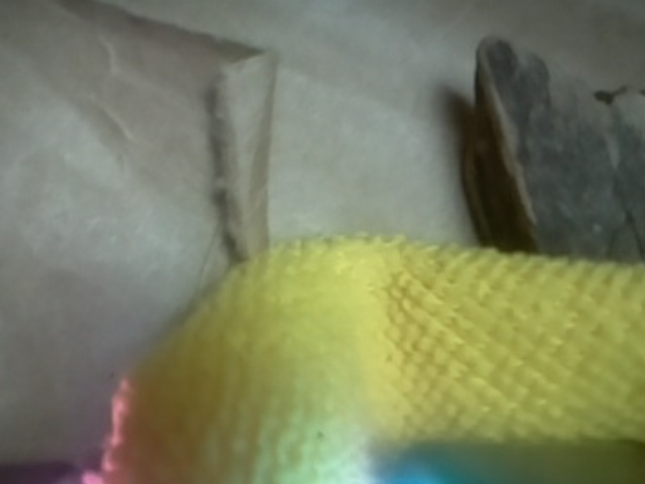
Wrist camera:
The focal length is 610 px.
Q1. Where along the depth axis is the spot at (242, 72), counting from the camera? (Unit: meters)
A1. 0.075

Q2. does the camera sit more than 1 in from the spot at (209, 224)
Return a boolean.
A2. true

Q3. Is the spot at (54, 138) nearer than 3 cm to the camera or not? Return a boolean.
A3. false

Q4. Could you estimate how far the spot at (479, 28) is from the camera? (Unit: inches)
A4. 3.1

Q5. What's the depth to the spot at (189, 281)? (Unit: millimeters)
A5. 72

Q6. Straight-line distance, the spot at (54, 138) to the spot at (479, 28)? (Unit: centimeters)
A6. 5.4

